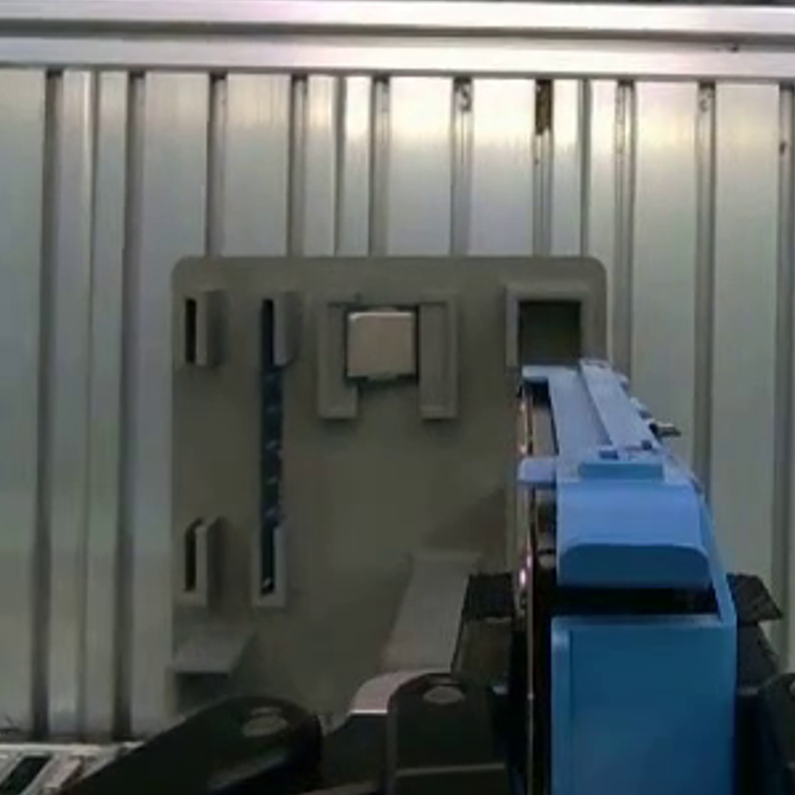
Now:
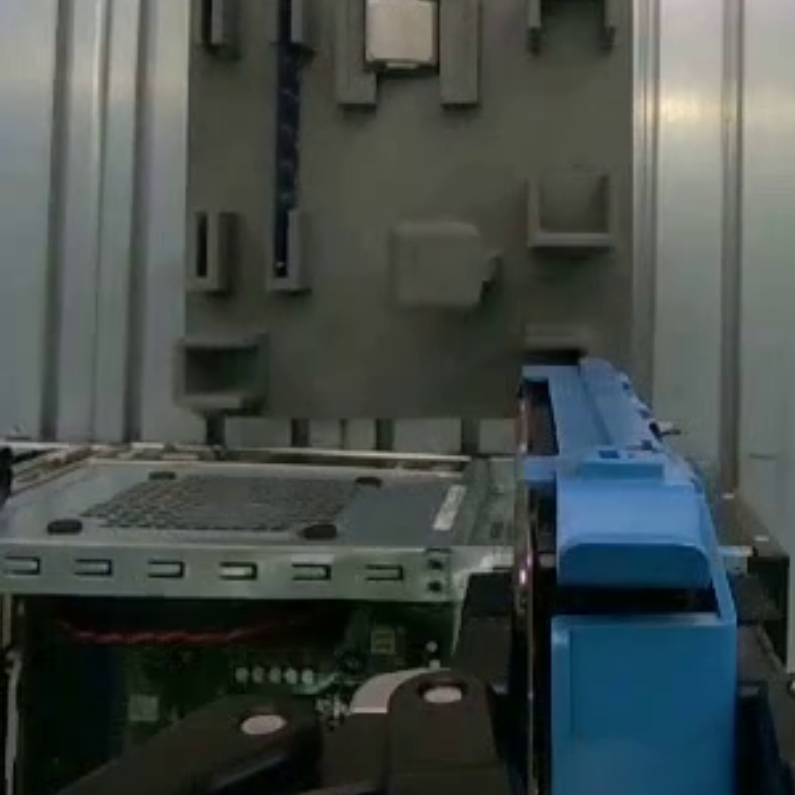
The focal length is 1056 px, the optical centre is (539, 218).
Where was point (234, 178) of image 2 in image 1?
[219, 486]
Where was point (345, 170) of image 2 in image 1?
[328, 475]
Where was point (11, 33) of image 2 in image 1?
out of view
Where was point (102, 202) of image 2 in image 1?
[88, 499]
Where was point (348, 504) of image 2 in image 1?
out of view
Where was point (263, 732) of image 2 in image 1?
on the gripper
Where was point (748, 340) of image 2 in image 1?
hidden
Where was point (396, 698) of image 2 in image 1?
on the gripper
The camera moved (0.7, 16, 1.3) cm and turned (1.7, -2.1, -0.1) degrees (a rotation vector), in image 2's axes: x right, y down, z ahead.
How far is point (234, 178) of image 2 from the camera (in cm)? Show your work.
In image 1: (219, 486)
Lens distortion: small
With the camera's turn undone = (219, 486) rotated by (-1.7, 2.1, 0.1) degrees = (258, 516)
Shift in y = 516 − 178 = 338 px
Pixels from centre = 516 − 218 = 298 px
Depth = (focal length × move down − pixels from centre × move ahead) ÷ shift = (1056 × 16 − 298 × 1.3) ÷ 338 = (16896 − 387.4) ÷ 338 = 16508.6 ÷ 338 = 48.8 cm
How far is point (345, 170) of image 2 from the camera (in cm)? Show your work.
In image 1: (328, 475)
Lens distortion: small
With the camera's turn undone = (328, 475) rotated by (-1.7, 2.1, 0.1) degrees = (366, 506)
Shift in y = 506 − 170 = 336 px
Pixels from centre = 506 − 218 = 288 px
Depth = (focal length × move down − pixels from centre × move ahead) ÷ shift = (1056 × 16 − 288 × 1.3) ÷ 336 = (16896 − 374.4) ÷ 336 = 16521.6 ÷ 336 = 49.2 cm
